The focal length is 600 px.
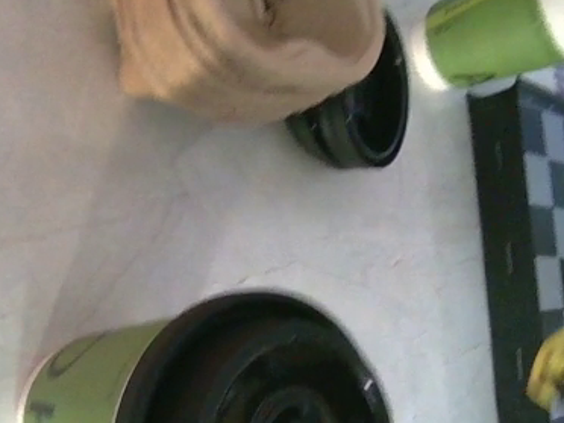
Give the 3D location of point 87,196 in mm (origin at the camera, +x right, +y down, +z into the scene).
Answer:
(-86, -7, 255)

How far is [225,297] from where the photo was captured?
162 mm

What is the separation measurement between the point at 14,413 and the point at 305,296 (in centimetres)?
17.5

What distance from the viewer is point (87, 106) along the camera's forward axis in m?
0.263

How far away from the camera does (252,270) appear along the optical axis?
31.7 cm

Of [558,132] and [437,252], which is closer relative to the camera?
[437,252]

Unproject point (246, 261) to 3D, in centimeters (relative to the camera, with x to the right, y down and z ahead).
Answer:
(-1.9, 2.7, 31.5)

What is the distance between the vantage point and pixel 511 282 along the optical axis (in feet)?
1.561

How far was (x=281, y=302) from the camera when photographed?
170 millimetres

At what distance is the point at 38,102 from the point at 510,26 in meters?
0.306

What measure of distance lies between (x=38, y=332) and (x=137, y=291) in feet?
0.164

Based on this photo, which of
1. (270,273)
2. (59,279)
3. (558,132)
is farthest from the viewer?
(558,132)

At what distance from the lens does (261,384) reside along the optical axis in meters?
0.147

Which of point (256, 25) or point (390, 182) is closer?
point (256, 25)

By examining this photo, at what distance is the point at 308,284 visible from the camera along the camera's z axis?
346 millimetres

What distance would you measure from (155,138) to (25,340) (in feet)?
0.374

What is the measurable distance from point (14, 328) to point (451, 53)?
0.352 metres

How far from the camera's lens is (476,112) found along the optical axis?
1.674 ft

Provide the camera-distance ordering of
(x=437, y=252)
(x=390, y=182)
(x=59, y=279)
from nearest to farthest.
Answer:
1. (x=59, y=279)
2. (x=390, y=182)
3. (x=437, y=252)

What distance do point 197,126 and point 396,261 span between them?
17.6cm

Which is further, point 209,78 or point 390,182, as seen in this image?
point 390,182

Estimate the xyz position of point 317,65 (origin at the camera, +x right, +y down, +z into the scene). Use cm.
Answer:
(1.3, -5.4, 23.2)

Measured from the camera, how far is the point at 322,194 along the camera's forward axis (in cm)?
36.7
